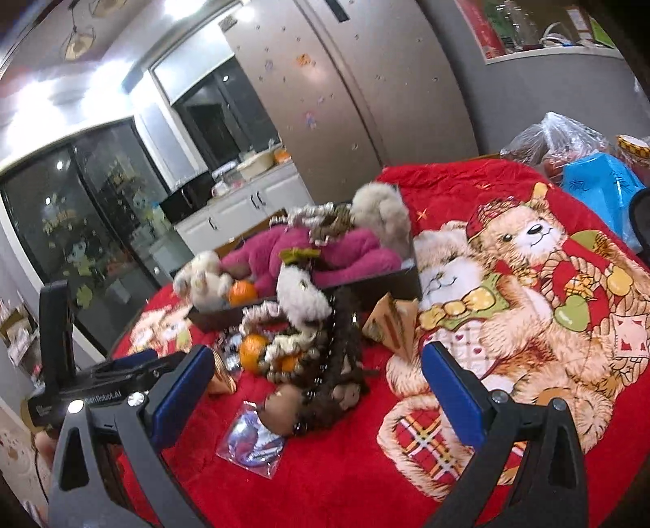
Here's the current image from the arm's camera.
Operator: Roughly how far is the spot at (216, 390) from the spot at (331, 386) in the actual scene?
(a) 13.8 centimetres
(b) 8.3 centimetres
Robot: (a) 13.8 centimetres
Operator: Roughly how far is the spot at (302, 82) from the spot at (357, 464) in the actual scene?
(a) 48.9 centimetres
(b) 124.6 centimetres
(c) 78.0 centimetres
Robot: (b) 124.6 centimetres
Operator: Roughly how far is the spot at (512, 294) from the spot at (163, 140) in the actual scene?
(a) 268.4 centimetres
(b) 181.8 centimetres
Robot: (a) 268.4 centimetres
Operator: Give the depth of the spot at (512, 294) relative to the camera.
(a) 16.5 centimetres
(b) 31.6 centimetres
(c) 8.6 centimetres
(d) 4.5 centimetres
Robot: (a) 16.5 centimetres
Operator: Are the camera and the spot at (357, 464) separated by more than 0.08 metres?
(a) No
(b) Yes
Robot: (b) Yes
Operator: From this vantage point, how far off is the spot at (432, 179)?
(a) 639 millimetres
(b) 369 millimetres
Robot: (b) 369 millimetres
